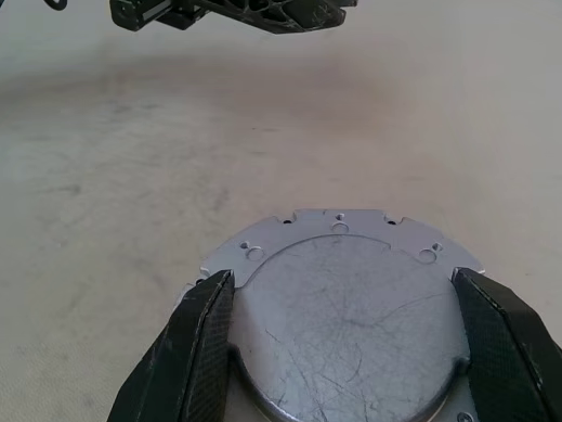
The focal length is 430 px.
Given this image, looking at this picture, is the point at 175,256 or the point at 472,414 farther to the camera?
the point at 175,256

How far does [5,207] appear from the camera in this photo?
0.198m

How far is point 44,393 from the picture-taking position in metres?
0.135

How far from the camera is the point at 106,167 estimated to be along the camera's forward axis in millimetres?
212

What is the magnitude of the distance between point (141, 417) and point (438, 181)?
0.516 ft

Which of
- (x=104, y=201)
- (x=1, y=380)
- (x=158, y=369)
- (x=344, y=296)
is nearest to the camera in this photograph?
(x=158, y=369)

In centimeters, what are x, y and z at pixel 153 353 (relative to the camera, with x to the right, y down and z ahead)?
(-2.2, 2.5, 7.5)

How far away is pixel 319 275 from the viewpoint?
0.340ft

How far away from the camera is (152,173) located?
0.207 meters

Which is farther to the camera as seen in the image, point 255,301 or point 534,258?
point 534,258

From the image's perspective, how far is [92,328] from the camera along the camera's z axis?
0.495ft

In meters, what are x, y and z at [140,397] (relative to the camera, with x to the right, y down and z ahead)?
(-0.022, 0.029, 0.067)

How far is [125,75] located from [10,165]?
8.6cm

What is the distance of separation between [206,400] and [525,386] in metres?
0.053

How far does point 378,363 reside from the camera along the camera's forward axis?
0.086 m

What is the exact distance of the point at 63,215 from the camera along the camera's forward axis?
0.630ft

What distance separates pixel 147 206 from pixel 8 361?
78 mm

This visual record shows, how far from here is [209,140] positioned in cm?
22.0

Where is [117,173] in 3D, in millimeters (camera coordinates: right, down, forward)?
(-78, -18, 209)

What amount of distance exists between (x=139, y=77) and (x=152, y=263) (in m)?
0.142

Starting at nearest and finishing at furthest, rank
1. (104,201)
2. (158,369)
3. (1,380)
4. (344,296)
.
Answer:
(158,369)
(344,296)
(1,380)
(104,201)

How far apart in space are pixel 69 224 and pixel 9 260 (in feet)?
0.087
